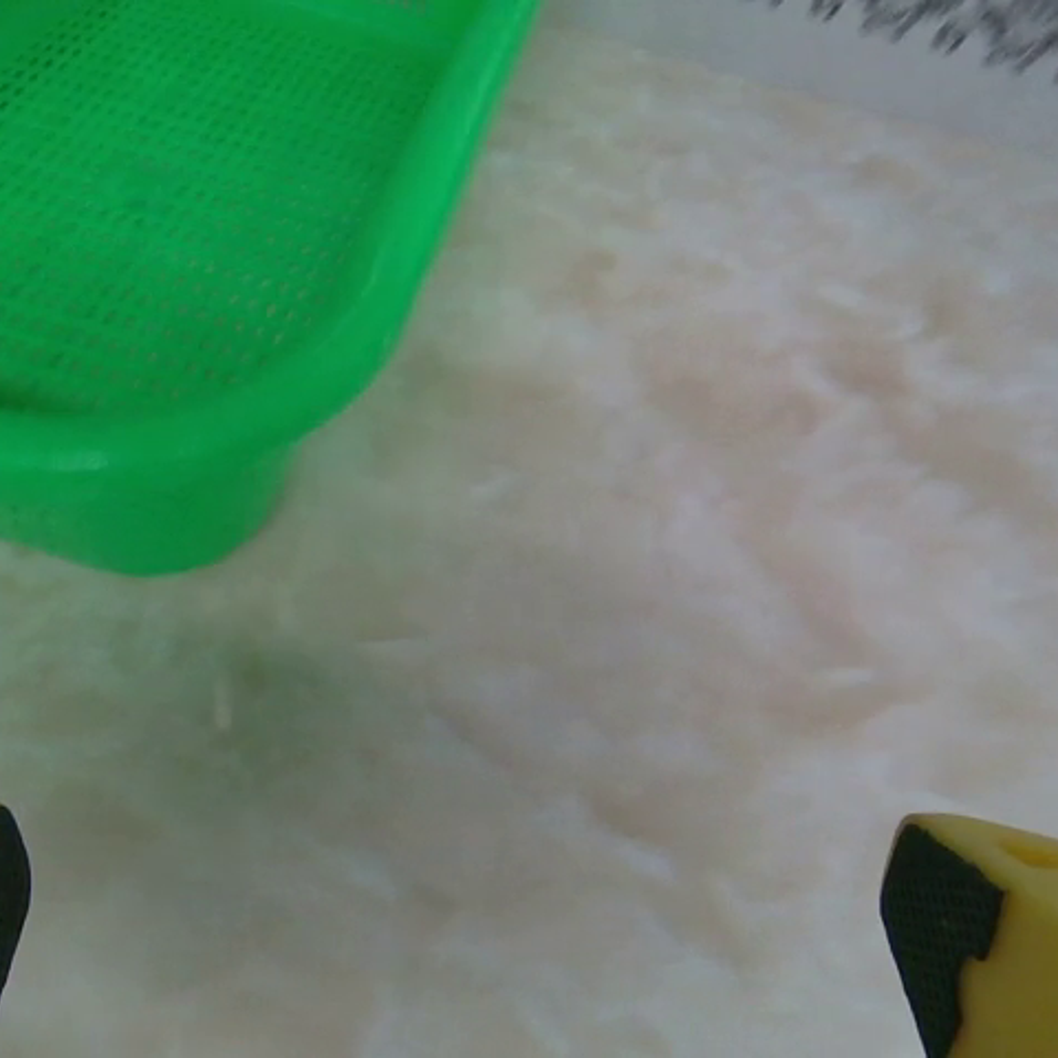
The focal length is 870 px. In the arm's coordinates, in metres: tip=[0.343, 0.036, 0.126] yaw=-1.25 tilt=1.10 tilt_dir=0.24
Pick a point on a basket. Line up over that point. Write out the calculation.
Basket: pixel (91, 247)
Where the gripper would land: (369, 1009)
Gap right in the picture ≈ -0.113 m
Gap up in the picture ≈ 0.231 m
Picture right, in the arm's axes = (cos(yaw), sin(yaw)) = (cos(-1.25), sin(-1.25)) = (0.315, -0.949)
Picture up, in the arm's axes = (-sin(yaw), cos(yaw)) = (0.949, 0.315)
Move = gap right × picture right + gap up × picture up = -0.113 × (0.315, -0.949) + 0.231 × (0.949, 0.315) = (0.184, 0.180) m
Goal = tip + move = (0.343, 0.036) + (0.184, 0.180) = (0.527, 0.216) m
Distance to move = √(0.184² + 0.180²) = 0.257 m
Already lined up (within 0.02 m)? 0.257 ≥ 0.02, so no
